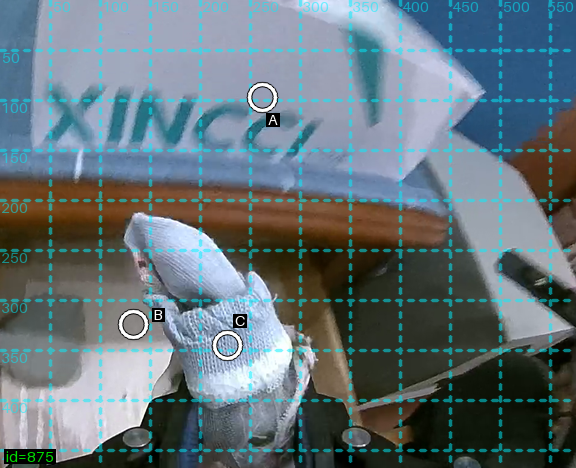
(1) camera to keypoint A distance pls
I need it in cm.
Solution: 18.8 cm
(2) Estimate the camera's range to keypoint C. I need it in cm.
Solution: 8.2 cm
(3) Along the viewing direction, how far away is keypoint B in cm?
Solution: 36.1 cm
